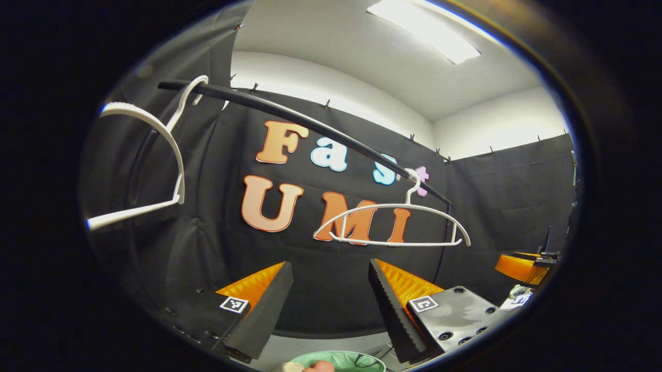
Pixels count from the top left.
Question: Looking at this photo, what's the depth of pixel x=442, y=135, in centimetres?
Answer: Depth: 201.7 centimetres.

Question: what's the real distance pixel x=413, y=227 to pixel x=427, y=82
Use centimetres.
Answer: 219.5 centimetres

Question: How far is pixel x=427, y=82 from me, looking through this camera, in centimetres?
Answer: 155.9 centimetres, roughly.

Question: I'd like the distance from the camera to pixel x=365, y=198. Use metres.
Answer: Pixel x=365, y=198 sits about 0.971 metres away.

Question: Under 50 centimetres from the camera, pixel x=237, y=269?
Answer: no

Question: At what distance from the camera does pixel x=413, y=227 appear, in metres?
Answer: Around 1.044 metres.

